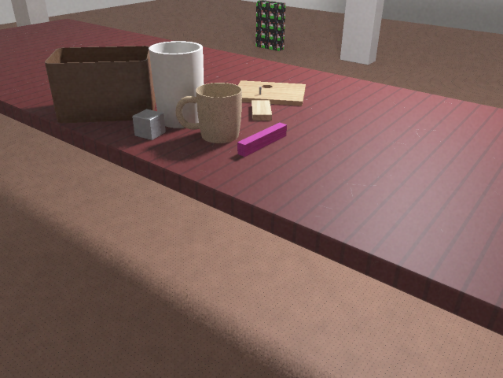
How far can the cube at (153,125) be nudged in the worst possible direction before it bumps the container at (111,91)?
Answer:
About 41mm
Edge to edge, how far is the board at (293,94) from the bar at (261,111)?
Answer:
About 11mm
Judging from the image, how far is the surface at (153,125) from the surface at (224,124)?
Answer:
About 113mm
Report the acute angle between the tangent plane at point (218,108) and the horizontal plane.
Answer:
About 89°
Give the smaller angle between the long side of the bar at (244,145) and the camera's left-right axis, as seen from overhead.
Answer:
About 49°
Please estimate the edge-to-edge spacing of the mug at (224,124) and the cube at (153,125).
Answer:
About 29mm
